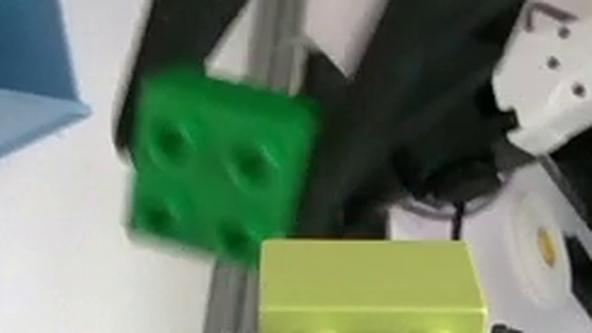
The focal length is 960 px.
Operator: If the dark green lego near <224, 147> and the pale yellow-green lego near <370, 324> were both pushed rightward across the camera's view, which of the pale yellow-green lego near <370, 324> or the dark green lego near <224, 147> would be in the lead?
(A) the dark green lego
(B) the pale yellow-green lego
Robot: (B)
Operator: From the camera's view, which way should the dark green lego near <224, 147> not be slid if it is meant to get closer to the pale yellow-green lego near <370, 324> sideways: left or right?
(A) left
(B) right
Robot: (A)
